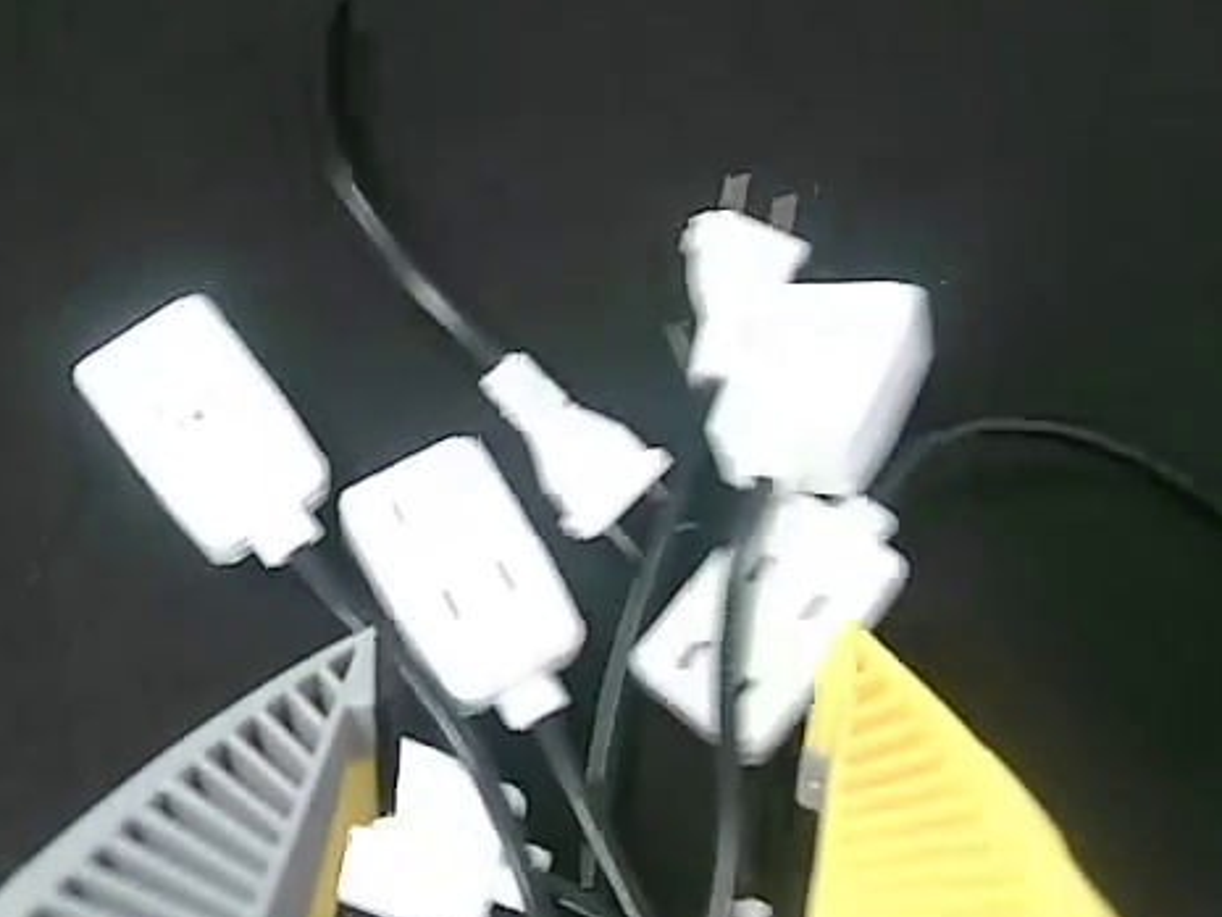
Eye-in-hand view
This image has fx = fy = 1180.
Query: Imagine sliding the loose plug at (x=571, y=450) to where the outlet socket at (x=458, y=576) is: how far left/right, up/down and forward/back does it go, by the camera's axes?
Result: Left 2.2 cm, down 2.4 cm, back 1.6 cm.
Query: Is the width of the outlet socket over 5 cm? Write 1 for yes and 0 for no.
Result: 0
